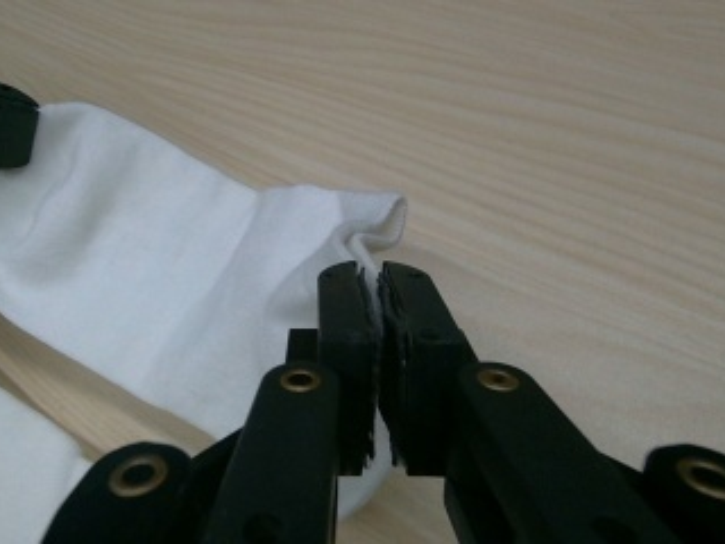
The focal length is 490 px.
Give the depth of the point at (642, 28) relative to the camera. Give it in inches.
9 inches
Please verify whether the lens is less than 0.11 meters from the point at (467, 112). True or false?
false
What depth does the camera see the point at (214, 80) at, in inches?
10 inches
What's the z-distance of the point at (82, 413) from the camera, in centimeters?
16 centimeters
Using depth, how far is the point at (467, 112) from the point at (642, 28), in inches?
4 inches
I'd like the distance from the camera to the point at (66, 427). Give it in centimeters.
16 centimeters
